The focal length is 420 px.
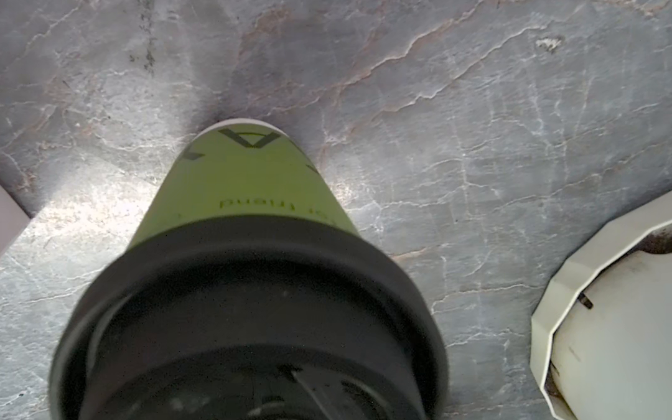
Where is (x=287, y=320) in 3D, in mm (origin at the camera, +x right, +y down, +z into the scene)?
(-9, 18, 72)

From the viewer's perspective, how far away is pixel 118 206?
0.613 ft

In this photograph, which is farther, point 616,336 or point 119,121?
point 616,336

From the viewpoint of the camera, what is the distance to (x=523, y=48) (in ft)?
0.635

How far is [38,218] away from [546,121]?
9.51 inches

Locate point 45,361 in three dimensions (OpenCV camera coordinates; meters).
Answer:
(-0.170, 0.084, 0.219)

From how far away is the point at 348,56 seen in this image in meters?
0.179

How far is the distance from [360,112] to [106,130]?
4.47 inches

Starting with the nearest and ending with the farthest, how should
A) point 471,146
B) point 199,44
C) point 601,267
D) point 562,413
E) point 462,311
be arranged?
point 199,44 → point 471,146 → point 601,267 → point 462,311 → point 562,413

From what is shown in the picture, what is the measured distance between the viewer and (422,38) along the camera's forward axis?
0.182m

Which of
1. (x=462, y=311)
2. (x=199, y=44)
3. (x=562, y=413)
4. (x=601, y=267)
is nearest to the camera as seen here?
(x=199, y=44)

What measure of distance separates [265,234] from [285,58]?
0.385 ft

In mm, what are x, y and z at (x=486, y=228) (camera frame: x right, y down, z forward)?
(73, 8, 232)

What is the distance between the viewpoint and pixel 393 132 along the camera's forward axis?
199 millimetres

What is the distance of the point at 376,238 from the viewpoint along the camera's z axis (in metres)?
0.222

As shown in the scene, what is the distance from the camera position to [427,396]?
96 mm

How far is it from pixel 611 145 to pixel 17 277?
0.298m

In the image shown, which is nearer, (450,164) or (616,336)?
(450,164)

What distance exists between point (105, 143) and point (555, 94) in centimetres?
20.0

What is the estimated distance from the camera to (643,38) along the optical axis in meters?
0.202

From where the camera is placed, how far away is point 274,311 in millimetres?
73

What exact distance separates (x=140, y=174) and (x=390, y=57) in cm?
12.1

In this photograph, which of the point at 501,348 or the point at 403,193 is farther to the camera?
the point at 501,348
